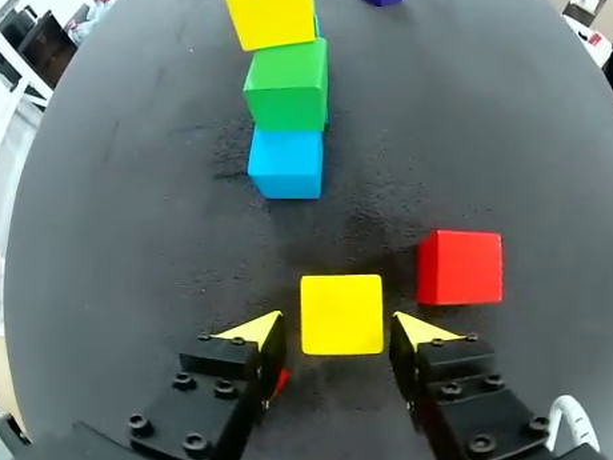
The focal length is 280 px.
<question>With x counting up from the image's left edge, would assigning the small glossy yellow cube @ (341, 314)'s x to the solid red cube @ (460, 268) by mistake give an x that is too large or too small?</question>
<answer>too small</answer>
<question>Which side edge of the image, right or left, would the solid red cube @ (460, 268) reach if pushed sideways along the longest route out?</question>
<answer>left</answer>
